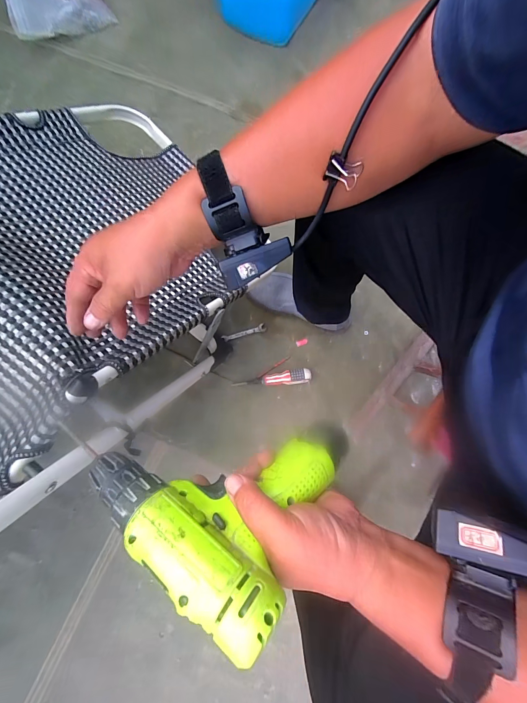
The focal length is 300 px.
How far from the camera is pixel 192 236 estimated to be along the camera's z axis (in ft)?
0.863

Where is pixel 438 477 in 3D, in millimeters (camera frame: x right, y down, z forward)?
(385, 280, 673)

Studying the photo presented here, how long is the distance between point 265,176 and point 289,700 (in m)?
0.940

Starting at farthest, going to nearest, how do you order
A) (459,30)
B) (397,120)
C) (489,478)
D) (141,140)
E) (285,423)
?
(141,140)
(285,423)
(489,478)
(397,120)
(459,30)

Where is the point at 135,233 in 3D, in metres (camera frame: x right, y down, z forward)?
(-0.105, -0.096, 0.249)

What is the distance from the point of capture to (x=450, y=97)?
0.204m

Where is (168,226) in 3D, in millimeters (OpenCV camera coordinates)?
(-78, -101, 249)

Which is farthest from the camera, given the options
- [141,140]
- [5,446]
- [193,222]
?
[141,140]

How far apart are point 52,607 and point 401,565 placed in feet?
2.541

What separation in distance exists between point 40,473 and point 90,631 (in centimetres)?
52.2

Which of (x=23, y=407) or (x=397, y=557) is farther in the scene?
(x=23, y=407)

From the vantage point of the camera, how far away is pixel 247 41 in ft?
3.017

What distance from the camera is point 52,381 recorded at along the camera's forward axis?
355mm

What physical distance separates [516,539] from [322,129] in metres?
0.308

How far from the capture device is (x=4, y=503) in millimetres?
296

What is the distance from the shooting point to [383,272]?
371 millimetres

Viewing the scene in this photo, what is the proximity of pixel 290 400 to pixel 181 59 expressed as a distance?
95.8cm

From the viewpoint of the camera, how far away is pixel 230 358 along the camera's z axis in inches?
29.58

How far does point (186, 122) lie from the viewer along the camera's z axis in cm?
89.5

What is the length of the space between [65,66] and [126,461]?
1191 mm

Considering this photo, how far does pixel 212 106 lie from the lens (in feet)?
2.896

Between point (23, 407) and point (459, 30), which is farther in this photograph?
point (23, 407)
